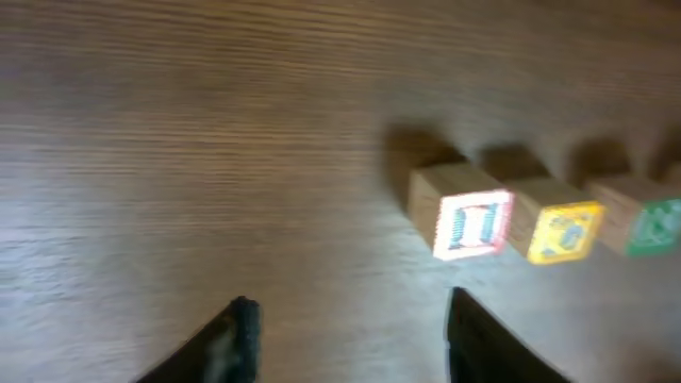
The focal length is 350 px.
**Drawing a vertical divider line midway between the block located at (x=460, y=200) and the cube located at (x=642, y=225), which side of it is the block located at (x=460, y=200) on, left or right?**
left

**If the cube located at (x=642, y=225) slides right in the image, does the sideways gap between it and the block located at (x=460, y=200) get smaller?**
no

